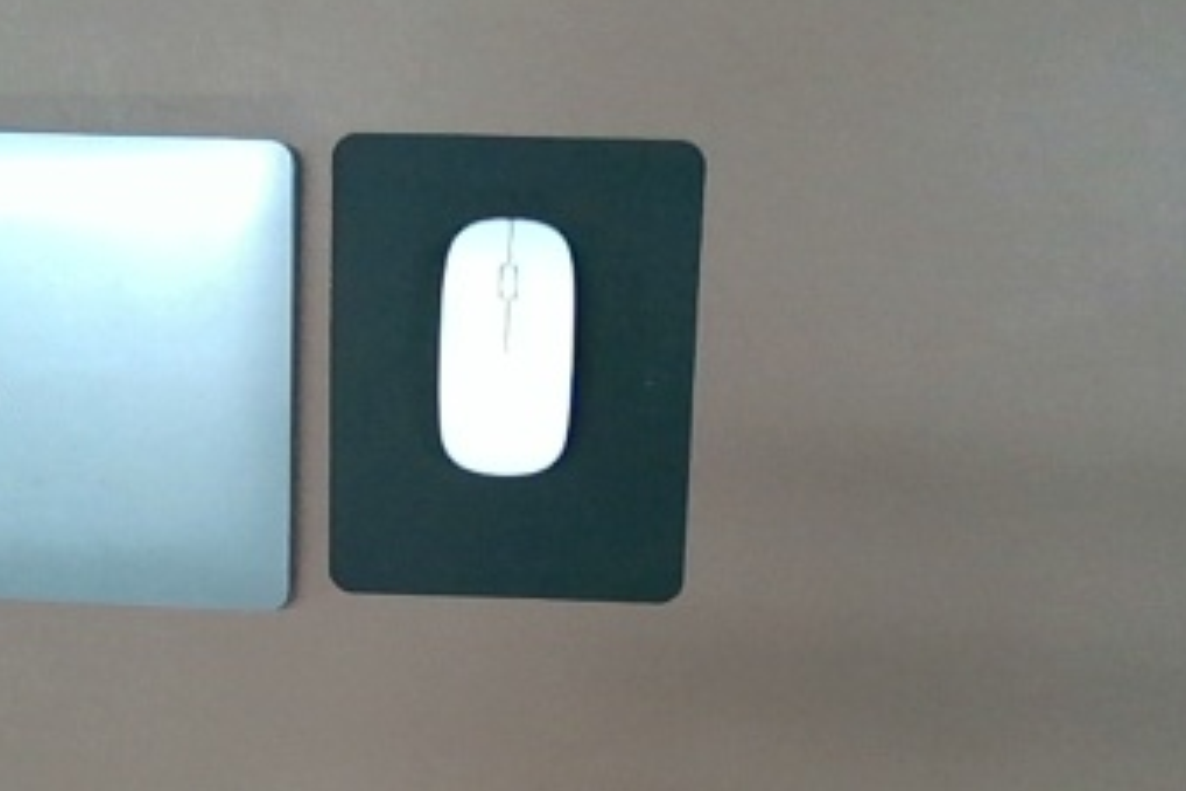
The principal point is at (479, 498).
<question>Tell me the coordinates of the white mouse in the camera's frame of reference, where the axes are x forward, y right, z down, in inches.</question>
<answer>23.4, 0.6, -3.8</answer>
